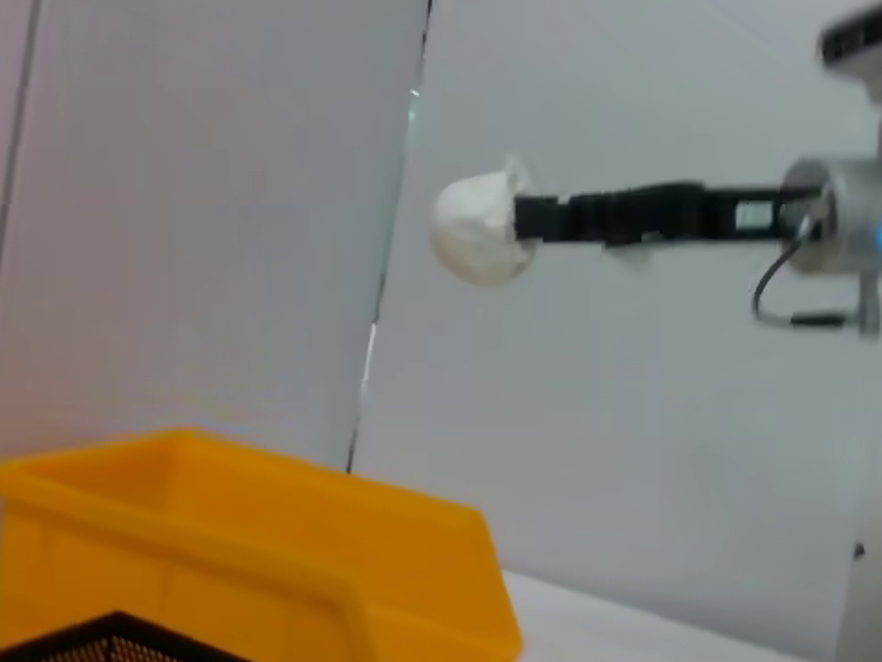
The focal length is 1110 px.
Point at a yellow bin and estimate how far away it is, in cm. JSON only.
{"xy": [354, 584], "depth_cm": 43.3}
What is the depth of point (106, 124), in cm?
58.0
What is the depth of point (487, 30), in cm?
89.6
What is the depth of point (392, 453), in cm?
92.0
